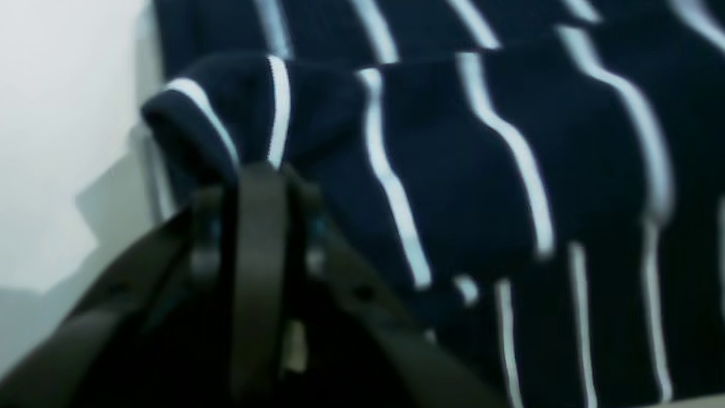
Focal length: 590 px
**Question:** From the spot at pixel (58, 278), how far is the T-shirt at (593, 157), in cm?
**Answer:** 18.1

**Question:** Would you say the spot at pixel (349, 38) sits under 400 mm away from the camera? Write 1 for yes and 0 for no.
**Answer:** 1

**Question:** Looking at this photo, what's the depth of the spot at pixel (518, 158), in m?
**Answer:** 0.182

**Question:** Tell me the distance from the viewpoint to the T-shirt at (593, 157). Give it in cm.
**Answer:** 18.6

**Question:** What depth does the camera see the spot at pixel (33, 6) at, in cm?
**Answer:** 18.6

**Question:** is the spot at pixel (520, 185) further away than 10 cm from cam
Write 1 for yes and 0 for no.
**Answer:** 1

